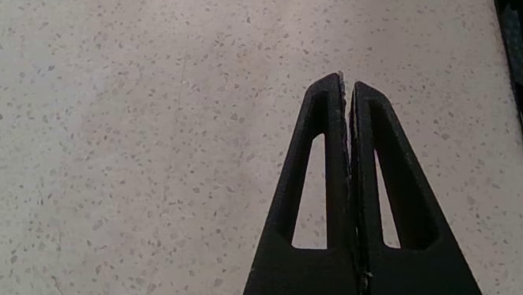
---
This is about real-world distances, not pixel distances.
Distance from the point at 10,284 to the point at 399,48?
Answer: approx. 25.8cm
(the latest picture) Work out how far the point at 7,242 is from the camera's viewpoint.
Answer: approx. 28.7cm
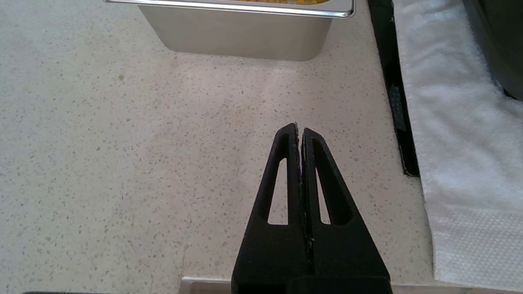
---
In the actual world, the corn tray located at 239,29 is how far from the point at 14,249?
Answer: approx. 29.9cm
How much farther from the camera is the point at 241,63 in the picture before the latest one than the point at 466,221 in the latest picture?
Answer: 6.5cm
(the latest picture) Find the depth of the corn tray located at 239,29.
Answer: approx. 31.6cm
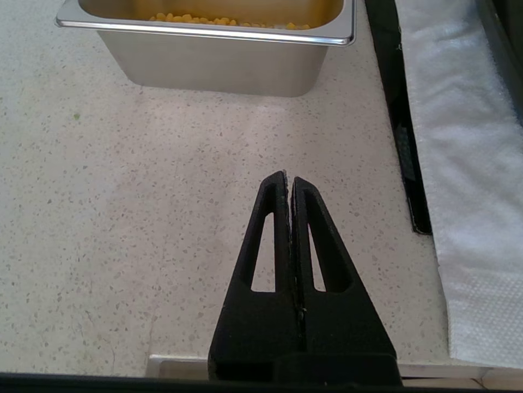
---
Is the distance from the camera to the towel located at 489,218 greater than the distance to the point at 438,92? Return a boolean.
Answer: false
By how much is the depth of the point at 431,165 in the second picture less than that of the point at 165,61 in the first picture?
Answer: 4.4cm
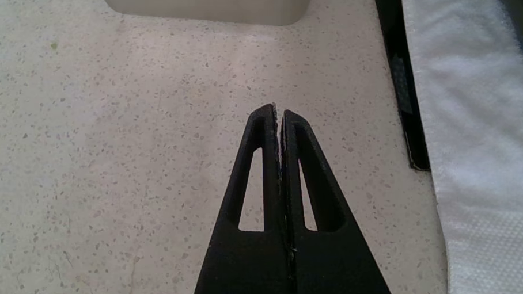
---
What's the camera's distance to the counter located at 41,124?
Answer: approx. 30.3cm
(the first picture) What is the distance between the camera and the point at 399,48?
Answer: approx. 31.8cm
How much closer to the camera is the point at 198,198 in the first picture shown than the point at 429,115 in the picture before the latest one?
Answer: 5.7cm
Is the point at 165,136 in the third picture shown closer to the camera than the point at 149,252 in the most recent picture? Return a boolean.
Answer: false
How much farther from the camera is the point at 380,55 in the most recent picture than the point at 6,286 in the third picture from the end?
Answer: 8.7cm
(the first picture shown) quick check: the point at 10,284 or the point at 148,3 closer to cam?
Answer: the point at 10,284
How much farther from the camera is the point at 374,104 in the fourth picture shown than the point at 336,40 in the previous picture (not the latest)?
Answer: 4.9cm
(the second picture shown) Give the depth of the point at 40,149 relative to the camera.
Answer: approx. 31.9cm
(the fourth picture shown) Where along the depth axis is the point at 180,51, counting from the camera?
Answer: approx. 34.1cm
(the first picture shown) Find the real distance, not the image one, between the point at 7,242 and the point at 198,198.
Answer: approx. 10.5cm
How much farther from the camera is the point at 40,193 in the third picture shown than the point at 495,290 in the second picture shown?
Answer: 7.5cm
